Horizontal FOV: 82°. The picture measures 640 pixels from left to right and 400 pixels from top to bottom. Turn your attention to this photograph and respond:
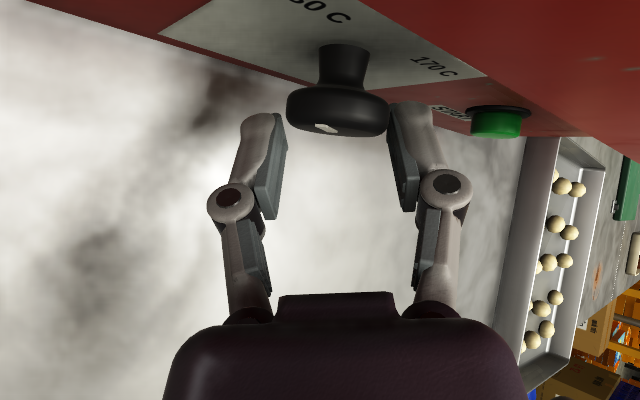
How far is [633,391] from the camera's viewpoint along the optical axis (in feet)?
10.964

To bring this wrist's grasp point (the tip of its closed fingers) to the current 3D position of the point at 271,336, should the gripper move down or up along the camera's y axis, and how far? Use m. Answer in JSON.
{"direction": "down", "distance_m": 0.040}

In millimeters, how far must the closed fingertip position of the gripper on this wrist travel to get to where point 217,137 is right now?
55

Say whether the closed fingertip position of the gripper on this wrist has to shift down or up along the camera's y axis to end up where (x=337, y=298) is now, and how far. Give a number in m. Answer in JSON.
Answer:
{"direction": "down", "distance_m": 0.036}

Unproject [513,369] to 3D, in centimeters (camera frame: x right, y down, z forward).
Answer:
(2.9, 2.5, 5.4)

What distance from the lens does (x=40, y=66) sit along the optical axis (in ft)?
0.354

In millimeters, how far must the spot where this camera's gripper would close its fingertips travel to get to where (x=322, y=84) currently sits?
20

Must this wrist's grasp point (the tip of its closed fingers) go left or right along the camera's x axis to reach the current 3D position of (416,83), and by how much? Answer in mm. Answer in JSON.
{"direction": "right", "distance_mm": 32}

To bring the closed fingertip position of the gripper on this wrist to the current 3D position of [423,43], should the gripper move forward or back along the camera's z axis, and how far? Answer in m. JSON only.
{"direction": "back", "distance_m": 0.020}

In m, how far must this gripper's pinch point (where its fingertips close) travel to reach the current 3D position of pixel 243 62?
0.053

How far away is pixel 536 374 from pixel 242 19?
487mm

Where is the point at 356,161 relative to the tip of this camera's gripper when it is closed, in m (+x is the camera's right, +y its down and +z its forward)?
(0.015, -0.004, 0.084)

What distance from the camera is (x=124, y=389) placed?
0.448ft

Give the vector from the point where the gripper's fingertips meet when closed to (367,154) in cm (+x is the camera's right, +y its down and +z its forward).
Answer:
(2.2, -0.8, 9.0)

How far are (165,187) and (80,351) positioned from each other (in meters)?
0.062

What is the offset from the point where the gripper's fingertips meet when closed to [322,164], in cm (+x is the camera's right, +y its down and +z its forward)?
(-0.4, 0.0, 6.8)

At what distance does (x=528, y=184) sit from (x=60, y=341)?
1.213 ft

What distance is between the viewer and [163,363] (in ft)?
0.476

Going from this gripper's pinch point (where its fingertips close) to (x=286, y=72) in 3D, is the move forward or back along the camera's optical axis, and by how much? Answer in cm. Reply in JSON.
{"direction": "forward", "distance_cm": 2.7}

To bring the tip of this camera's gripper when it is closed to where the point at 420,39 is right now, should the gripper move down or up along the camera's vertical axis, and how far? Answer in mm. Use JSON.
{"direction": "up", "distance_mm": 25}
